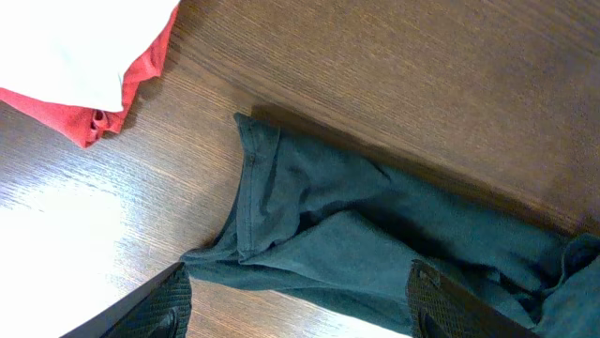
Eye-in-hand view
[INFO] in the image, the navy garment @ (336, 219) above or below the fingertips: above
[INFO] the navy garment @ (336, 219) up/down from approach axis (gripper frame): down by 9.7 centimetres
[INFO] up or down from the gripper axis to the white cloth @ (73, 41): up
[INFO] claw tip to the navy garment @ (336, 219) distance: 19.8 centimetres
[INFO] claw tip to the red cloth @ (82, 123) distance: 26.4 centimetres
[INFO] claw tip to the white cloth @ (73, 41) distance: 25.6 centimetres
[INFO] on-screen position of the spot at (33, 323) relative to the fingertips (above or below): below
